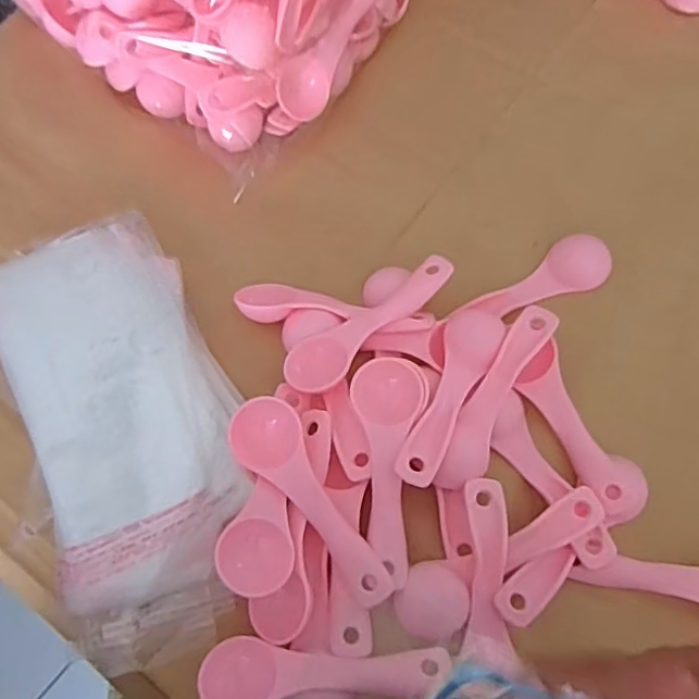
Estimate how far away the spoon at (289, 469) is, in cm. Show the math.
Edge pixels: (240, 407), (395, 586)
Actual span parallel to the image plane ≈ 11.6 cm
Apparent span = √((395 − 240)² + (586 − 407)²) = 237 px
Focal length ≈ 640 px
Depth = focal length × actual span / apparent span = 640 × 11.6 / 237 = 31.3 cm
